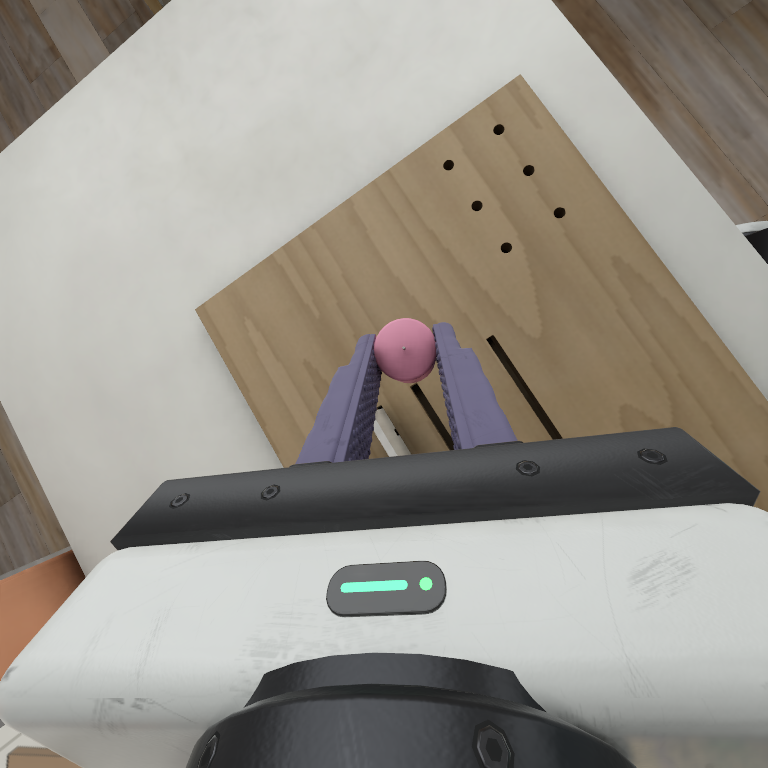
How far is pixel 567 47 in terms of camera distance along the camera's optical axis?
28.9 centimetres

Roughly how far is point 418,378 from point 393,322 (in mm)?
35

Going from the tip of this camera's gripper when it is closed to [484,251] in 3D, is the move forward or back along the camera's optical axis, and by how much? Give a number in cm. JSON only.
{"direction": "forward", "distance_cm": 7.2}

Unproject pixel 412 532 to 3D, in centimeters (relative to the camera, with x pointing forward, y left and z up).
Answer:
(6.0, -0.5, -2.7)

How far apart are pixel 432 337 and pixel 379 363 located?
0.033 metres

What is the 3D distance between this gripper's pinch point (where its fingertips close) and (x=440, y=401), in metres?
0.090

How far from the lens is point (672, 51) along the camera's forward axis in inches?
39.60

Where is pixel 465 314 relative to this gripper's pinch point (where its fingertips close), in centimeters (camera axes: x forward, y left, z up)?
(7.3, -5.5, 3.6)

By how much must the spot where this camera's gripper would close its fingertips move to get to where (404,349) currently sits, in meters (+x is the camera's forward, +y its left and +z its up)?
(-0.027, 0.003, -0.005)

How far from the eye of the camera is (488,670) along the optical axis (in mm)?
39

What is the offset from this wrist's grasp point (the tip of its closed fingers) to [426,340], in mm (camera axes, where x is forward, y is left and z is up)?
(-25, -9, 0)

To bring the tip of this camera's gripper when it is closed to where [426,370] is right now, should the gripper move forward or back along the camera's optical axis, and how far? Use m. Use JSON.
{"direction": "back", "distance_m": 0.025}

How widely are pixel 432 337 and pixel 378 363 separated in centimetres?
3.4

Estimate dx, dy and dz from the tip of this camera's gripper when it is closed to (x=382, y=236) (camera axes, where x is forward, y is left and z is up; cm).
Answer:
(8.5, 1.6, 10.8)

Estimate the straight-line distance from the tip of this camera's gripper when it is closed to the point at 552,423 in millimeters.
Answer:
148

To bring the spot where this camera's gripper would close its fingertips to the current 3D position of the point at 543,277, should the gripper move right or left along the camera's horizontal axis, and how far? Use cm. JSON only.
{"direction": "right", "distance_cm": 11.8}

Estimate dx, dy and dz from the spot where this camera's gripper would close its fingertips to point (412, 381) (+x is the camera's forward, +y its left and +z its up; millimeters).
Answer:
(-8, -3, -22)

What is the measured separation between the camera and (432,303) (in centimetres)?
28.4

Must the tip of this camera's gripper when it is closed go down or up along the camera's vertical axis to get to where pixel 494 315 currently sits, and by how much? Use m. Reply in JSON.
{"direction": "up", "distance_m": 0.034}

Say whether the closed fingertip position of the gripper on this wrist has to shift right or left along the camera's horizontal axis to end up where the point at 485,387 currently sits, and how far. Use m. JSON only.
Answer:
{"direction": "right", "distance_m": 0.023}
